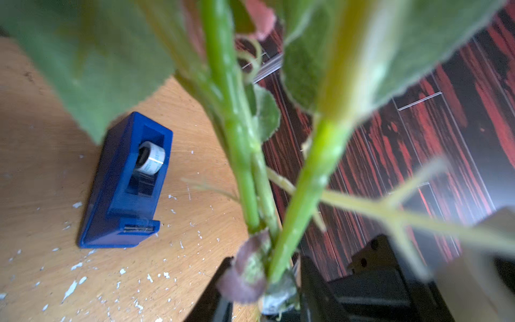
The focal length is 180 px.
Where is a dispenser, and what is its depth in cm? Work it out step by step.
Position in the image: (111, 194)
Edges: (94, 176), (160, 195)
Apparent size = √((160 - 94)² + (195 - 176)²) = 69 px
Actual size ≈ 8.2 cm
Distance = focal length · actual size / apparent size = 180 · 8.2 / 69 = 21.4 cm
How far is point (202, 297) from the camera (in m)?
0.07
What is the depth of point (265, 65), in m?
0.69
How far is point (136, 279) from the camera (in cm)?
23.7
